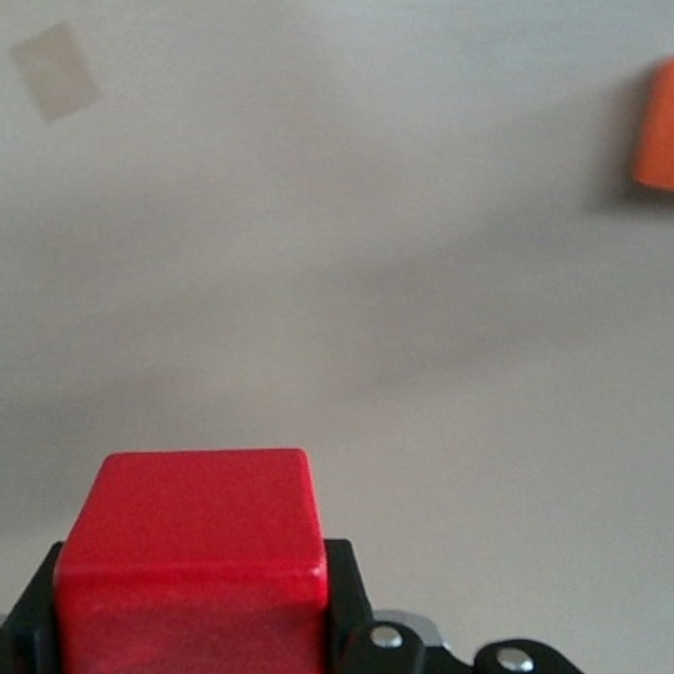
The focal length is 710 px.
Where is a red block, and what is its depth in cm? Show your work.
Position in the image: (191, 573)
Endpoints: (57, 593), (326, 593)
Span in pixels = 326 - 57 = 269 px
Real span ~ 4.8 cm
Distance from the camera = focal length * real span / span in pixels = 710 * 4.8 / 269 = 12.7 cm
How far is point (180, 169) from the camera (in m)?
0.269
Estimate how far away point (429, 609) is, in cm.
33.8
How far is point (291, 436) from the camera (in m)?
0.305
